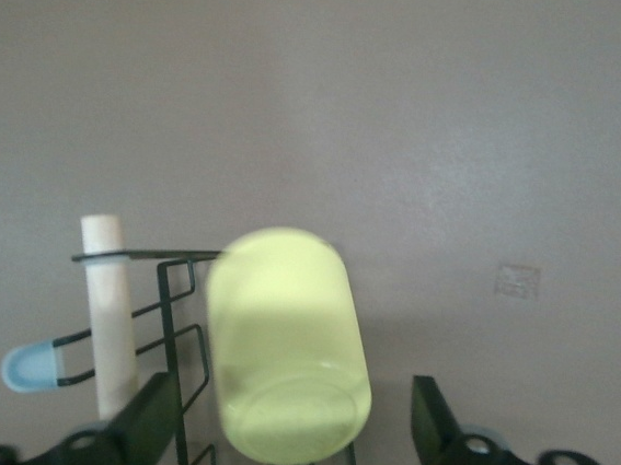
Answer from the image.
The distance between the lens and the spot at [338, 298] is 19.7cm.
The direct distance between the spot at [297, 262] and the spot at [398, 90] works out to 18.1cm.
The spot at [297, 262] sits 20.0cm from the camera.
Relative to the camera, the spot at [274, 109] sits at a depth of 32.9cm.
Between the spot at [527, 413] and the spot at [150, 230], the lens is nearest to the spot at [527, 413].
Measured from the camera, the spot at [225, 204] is 33.2cm away.
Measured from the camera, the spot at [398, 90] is 31.5cm away.
